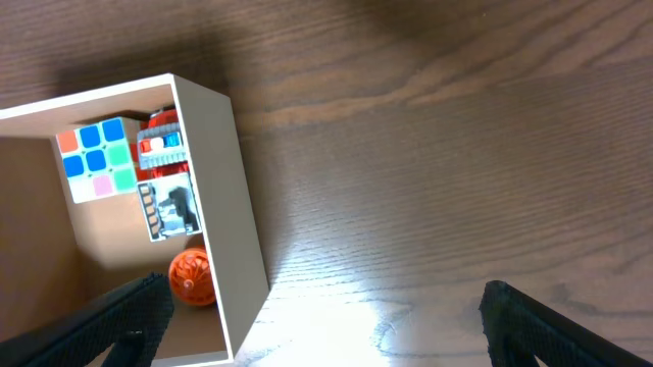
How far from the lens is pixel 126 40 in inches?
11.80

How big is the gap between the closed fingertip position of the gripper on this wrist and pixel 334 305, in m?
0.23

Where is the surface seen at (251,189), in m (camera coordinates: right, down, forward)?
(-0.066, 0.006, 0.304)

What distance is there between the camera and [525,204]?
285 mm

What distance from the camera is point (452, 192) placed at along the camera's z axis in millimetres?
289

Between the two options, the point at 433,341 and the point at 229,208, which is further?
the point at 433,341

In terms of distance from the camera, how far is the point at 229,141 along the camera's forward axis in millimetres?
275

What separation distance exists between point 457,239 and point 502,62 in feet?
0.51

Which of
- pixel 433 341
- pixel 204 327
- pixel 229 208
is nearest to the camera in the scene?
pixel 229 208

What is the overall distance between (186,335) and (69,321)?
0.23m

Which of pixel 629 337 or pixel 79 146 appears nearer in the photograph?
pixel 79 146

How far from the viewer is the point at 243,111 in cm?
29.8

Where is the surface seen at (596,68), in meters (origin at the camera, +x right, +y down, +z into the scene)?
(0.225, -0.093, 0.270)

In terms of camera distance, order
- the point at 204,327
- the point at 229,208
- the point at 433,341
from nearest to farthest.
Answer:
the point at 229,208, the point at 204,327, the point at 433,341

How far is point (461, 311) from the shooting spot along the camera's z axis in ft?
0.98

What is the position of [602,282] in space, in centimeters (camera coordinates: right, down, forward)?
(24.4, 8.8, 28.6)

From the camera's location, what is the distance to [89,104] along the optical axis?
0.22 m

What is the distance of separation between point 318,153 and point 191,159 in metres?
0.12

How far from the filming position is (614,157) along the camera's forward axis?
275 millimetres

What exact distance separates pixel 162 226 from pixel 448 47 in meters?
0.27

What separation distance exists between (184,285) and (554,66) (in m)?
0.36

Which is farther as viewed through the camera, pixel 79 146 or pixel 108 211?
pixel 108 211

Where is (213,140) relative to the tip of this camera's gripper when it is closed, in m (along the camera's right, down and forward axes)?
(-0.080, -0.065, 0.147)

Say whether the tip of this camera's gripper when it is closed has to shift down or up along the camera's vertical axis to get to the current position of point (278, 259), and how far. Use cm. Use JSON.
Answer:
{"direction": "down", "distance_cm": 3.7}

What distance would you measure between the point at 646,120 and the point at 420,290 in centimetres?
23.3

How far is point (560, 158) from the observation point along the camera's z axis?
0.28 meters

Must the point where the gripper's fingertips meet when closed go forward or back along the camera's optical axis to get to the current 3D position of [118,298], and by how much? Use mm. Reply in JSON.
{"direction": "back", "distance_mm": 17}
